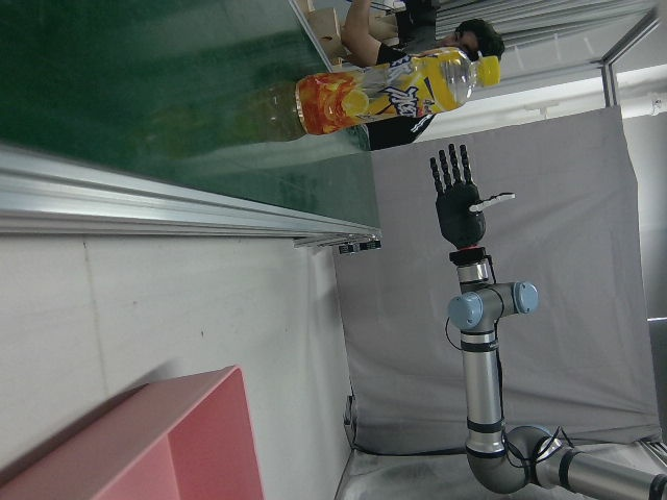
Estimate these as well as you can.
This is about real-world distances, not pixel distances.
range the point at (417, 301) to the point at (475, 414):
52.9 centimeters.
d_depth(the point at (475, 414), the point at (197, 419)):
54.7 centimeters.
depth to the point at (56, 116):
17.5 centimeters.
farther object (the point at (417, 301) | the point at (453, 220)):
The point at (417, 301).
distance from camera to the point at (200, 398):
44.4 centimeters.
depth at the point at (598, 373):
148.6 centimeters.
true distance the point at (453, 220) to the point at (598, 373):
73.4 centimeters.
